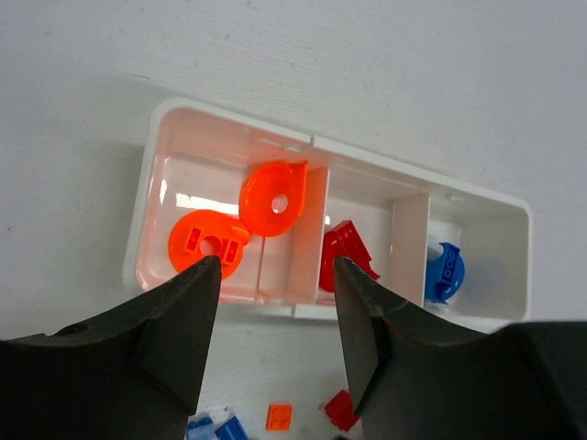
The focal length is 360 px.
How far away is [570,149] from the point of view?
0.43m

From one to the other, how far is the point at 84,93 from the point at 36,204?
70 mm

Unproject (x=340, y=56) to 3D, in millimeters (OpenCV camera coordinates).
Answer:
(37, -137, 289)

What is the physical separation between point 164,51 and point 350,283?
0.664 feet

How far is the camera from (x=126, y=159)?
21.5 cm

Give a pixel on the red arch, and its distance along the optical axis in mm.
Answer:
(347,247), 251 mm

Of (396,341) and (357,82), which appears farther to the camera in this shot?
(357,82)

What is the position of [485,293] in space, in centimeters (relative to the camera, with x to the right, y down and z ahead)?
(16.1, 5.8, 30.1)

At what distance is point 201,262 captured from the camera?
13.4 centimetres

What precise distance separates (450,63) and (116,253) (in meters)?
0.34

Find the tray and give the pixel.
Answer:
(149, 197)

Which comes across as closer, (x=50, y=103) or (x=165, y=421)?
(x=165, y=421)

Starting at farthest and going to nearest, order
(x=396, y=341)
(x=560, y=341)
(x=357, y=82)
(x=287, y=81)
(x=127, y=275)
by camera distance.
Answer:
(x=357, y=82) > (x=287, y=81) > (x=127, y=275) > (x=396, y=341) > (x=560, y=341)

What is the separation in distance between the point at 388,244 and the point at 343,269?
6.79 inches

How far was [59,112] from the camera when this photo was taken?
0.660ft

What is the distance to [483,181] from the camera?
354mm

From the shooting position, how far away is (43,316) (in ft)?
0.63

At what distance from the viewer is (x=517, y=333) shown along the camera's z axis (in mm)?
36

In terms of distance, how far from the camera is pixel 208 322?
0.419 feet
